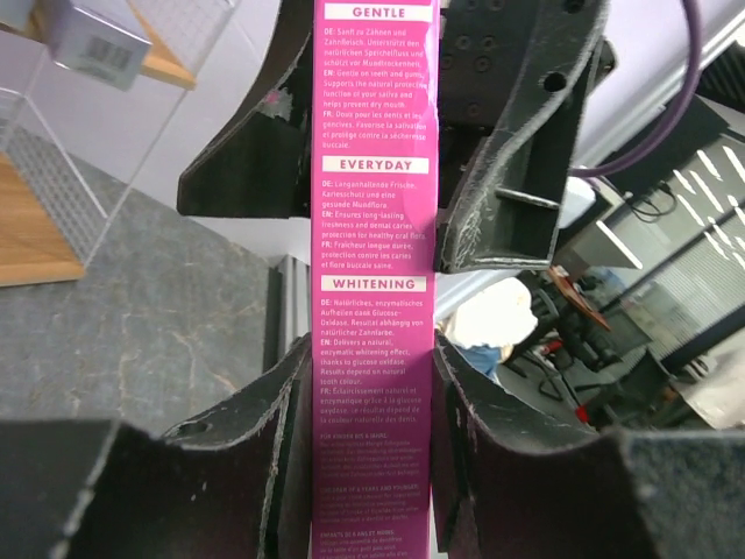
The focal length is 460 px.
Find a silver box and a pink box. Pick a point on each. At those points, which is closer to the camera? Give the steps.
Silver box: at (94, 37), depth ≈ 25.9 cm
Pink box: at (374, 212), depth ≈ 11.7 cm
Comparison: 11.7 < 25.9
Closer to the camera: pink box
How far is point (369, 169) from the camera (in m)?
0.116
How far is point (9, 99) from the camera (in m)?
0.492
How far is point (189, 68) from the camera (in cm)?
38.8
